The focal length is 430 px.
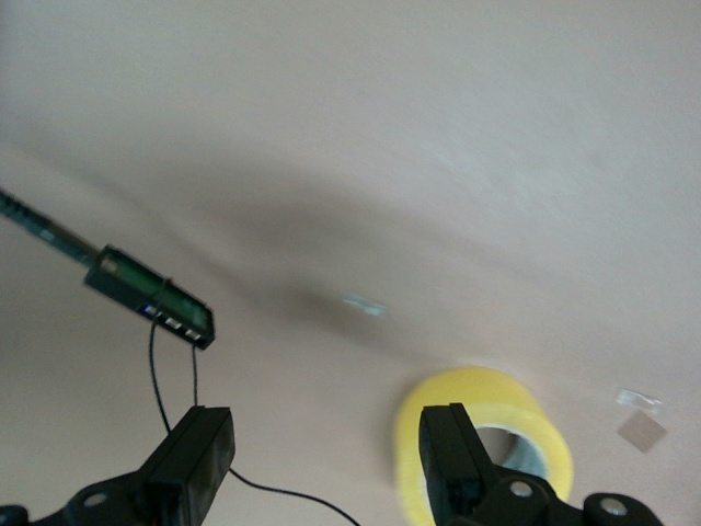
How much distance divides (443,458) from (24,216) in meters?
0.280

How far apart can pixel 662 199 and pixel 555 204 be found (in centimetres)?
6.7

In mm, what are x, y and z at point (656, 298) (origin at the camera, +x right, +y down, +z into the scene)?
(204, 21, 284)

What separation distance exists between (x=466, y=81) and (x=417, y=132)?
41mm

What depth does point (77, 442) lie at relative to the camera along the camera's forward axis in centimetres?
32.7

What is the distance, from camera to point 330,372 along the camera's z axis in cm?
30.6

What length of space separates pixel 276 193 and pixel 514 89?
0.162 meters

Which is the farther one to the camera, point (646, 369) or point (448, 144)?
point (646, 369)

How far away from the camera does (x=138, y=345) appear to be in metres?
0.307

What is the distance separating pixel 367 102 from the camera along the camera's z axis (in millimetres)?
263

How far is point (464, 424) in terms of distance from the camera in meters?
0.140

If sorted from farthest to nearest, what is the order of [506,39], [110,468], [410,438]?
[110,468] → [410,438] → [506,39]

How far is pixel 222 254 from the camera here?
0.948 feet

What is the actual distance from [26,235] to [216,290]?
0.136 metres

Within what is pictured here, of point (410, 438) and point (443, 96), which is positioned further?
point (410, 438)

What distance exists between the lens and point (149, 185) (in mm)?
280

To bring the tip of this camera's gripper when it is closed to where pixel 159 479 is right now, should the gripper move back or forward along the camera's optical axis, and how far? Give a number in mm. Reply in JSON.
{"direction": "back", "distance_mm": 48}

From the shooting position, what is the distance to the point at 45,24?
26.0cm

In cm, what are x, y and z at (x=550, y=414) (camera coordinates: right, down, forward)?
(14.3, 10.7, 30.7)

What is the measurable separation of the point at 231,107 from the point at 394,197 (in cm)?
11.8

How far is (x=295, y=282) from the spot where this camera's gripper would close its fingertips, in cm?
14.1

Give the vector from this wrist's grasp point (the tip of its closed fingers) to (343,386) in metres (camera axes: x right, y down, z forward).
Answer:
(0.003, 0.024, 0.144)

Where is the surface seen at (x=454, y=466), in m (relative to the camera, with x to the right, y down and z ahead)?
(0.028, 0.055, 0.117)

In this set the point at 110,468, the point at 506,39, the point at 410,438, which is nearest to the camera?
the point at 506,39

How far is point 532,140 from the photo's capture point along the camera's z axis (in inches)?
10.42

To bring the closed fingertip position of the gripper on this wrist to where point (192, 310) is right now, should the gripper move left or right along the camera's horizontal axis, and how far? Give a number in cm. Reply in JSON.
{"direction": "left", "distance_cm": 8.8}

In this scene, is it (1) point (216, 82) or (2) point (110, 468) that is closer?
(1) point (216, 82)
